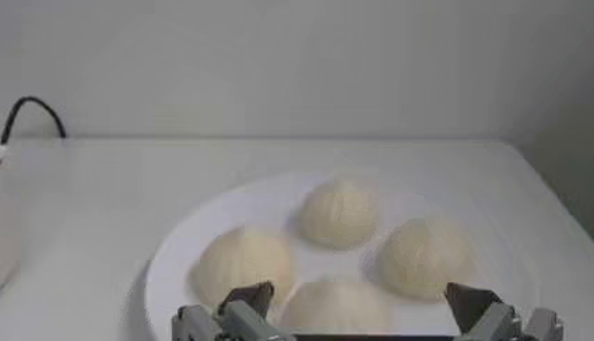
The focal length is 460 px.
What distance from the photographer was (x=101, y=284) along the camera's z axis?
0.432 meters

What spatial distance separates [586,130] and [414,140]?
218mm

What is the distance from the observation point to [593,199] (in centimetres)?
59.3

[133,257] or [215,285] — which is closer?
[215,285]

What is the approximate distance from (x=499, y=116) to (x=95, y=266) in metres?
0.487

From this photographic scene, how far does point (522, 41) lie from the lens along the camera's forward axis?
0.514 m

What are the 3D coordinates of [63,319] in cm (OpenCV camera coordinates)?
(-19.2, 12.3, 39.2)

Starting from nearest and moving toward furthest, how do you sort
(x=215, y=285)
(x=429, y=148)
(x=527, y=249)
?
(x=215, y=285) → (x=527, y=249) → (x=429, y=148)

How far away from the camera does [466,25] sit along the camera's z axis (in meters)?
0.516

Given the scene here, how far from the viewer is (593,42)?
1.649 feet

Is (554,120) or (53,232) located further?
(554,120)

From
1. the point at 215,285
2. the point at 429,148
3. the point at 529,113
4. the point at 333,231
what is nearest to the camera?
the point at 215,285

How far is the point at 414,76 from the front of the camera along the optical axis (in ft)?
1.807

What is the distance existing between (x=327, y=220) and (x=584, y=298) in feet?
0.878

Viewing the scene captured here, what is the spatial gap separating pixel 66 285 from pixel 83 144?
1.040ft

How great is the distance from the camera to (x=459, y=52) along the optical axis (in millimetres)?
531

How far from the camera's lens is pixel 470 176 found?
620 mm

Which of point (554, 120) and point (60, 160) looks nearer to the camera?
point (554, 120)

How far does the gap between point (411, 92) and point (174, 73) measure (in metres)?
0.298

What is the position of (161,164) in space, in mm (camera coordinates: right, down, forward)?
(-186, -8, 655)

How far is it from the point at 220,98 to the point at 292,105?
9.4 centimetres

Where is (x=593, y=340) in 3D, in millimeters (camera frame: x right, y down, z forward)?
(263, 151, 377)

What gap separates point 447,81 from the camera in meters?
0.548
